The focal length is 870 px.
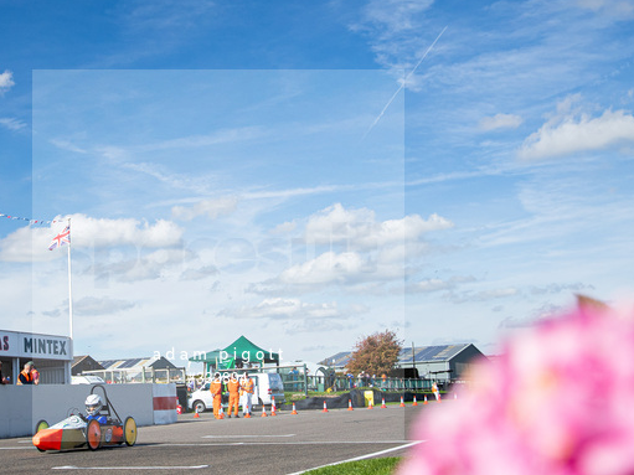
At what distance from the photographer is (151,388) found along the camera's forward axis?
92.8 ft

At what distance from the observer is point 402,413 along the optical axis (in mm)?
29059

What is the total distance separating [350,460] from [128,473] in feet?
9.07

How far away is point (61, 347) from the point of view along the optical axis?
46.2 metres

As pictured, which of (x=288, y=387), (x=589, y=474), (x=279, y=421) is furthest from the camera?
(x=288, y=387)

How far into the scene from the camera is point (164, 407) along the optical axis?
29.3 m

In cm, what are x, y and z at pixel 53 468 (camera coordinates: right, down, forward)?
(-353, 311, 1136)

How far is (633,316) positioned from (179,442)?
1695cm

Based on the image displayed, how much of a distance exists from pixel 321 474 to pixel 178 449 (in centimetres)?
606

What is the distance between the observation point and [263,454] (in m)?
12.9

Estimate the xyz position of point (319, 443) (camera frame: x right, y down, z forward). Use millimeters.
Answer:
(32, 3553, 15061)

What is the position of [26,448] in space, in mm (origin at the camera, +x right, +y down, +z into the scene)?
(-5597, 4081, 16280)

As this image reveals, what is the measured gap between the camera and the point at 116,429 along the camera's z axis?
15447 mm

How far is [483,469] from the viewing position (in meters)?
0.66

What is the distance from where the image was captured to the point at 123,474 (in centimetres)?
1039

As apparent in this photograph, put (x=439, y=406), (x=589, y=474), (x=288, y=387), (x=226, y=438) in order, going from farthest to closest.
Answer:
1. (x=288, y=387)
2. (x=226, y=438)
3. (x=439, y=406)
4. (x=589, y=474)

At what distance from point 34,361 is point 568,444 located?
49.9m

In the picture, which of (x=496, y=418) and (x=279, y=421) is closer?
(x=496, y=418)

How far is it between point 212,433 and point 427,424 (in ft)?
65.9

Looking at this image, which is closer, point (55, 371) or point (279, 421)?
point (279, 421)

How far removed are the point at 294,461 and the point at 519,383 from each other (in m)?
11.1

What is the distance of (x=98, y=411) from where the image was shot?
15136 mm

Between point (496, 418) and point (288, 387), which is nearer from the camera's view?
point (496, 418)
